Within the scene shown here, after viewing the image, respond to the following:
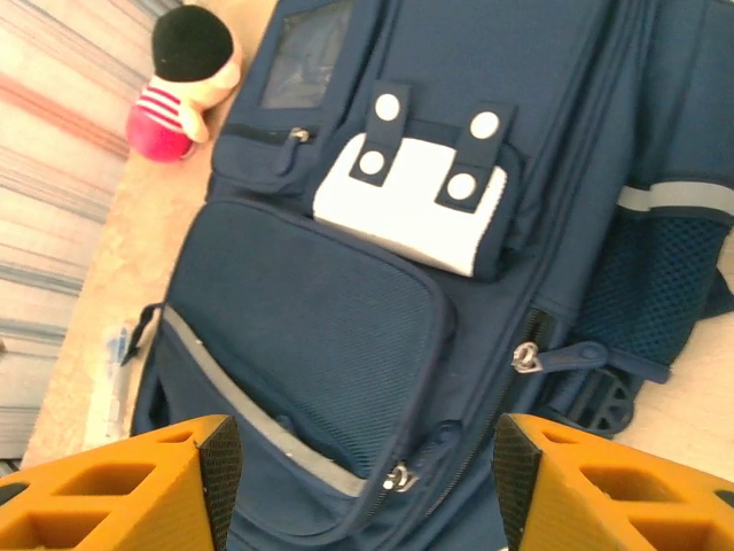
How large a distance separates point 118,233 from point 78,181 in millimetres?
134

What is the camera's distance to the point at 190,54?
0.474m

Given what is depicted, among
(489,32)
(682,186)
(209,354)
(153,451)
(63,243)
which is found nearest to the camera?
(153,451)

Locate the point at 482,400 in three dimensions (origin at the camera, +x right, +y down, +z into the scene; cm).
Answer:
(5.4, 5.9, 20.8)

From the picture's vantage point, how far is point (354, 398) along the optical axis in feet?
0.726

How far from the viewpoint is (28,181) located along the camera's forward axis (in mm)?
609

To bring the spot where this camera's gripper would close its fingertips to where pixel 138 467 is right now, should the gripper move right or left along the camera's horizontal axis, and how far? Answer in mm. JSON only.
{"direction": "left", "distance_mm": 37}

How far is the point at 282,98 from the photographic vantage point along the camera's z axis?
0.336m

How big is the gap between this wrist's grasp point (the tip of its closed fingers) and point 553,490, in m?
0.039

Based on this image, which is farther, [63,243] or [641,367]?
[63,243]

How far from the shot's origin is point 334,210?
0.871 feet

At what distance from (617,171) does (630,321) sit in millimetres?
68

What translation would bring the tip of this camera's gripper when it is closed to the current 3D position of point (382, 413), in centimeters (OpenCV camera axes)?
(0.8, 3.2, 11.7)

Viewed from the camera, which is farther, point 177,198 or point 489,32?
point 177,198

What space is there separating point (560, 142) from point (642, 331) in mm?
94

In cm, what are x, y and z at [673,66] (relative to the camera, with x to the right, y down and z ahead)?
(14.1, -9.4, 20.5)

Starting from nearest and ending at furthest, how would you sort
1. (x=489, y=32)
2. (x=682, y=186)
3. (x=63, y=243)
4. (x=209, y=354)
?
1. (x=682, y=186)
2. (x=489, y=32)
3. (x=209, y=354)
4. (x=63, y=243)

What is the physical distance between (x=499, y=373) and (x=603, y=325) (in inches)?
2.03

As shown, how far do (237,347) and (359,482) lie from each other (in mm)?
117

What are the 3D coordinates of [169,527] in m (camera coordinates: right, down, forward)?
(-0.028, 0.036, 0.064)

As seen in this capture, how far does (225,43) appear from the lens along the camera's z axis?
480 mm

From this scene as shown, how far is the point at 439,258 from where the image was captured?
22.4cm

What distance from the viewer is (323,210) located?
270mm

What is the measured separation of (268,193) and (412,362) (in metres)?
0.159

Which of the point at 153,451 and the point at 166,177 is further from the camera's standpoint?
the point at 166,177

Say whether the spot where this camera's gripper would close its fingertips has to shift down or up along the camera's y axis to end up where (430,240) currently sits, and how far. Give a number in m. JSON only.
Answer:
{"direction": "up", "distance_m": 0.050}

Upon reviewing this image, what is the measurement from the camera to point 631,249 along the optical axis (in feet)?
0.674
